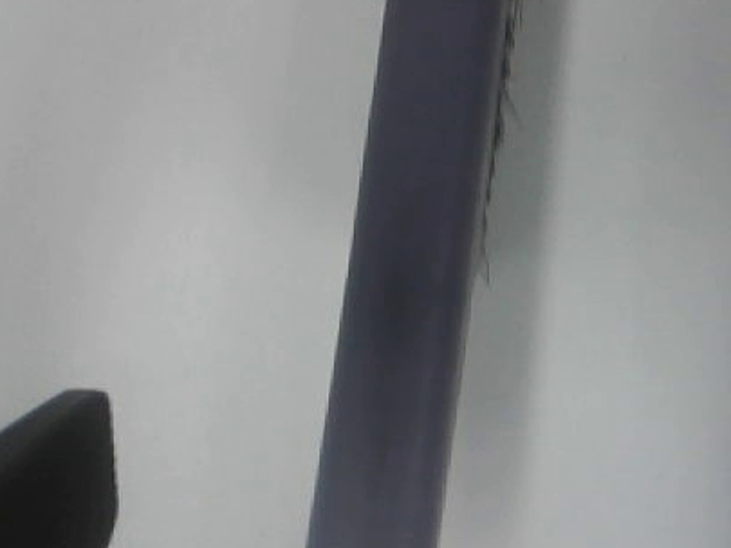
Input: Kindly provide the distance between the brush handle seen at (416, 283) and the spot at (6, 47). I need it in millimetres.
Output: 200 mm
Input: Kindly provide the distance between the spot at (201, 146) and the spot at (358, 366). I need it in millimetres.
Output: 145 mm
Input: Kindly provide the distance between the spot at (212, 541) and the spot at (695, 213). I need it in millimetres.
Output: 206 mm
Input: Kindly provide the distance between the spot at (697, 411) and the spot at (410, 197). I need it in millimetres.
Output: 169 mm
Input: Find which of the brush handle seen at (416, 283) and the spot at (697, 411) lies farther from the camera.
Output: The spot at (697, 411)
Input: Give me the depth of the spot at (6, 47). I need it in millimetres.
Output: 325 mm
